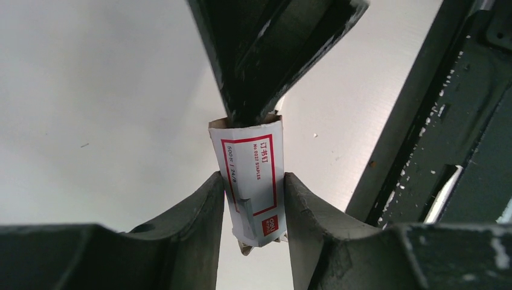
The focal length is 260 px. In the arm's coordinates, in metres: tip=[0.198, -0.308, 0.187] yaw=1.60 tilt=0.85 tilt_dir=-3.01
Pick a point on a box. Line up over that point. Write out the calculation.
Box: pixel (250, 181)
Where the gripper would land: (254, 177)
Gap right in the image ≈ 0.001 m
Gap up in the image ≈ 0.002 m
Image right, in the arm's axes = (cos(yaw), sin(yaw)) = (cos(1.60), sin(1.60)) = (-0.029, 1.000)
Image up, in the arm's axes = (-sin(yaw), cos(yaw)) = (-1.000, -0.029)
Move = gap right × image right + gap up × image up = 0.001 × (-0.029, 1.000) + 0.002 × (-1.000, -0.029) = (-0.002, 0.001) m
New position = tip + move = (0.198, -0.308) + (-0.002, 0.001) = (0.196, -0.307) m
Distance to move = √((-0.002)² + 0.001²) = 0.002 m
Lined up before moving (within 0.02 m)? 0.002 < 0.02, so yes
